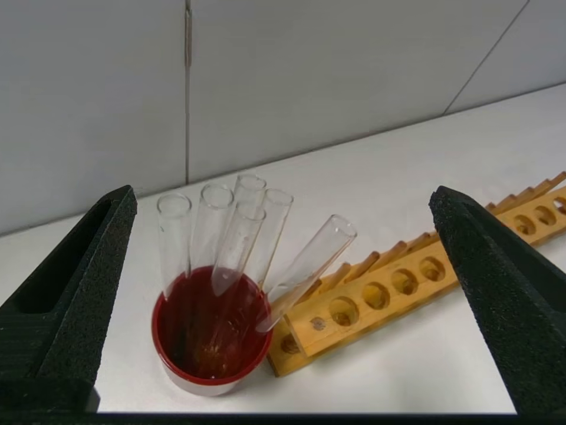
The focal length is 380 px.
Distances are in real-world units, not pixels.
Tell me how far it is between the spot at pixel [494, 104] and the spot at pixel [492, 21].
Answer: It's about 208 mm.
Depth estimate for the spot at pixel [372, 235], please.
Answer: Its depth is about 432 mm.
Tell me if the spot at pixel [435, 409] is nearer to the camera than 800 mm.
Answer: yes
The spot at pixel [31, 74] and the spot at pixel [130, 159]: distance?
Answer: The distance is about 118 mm.
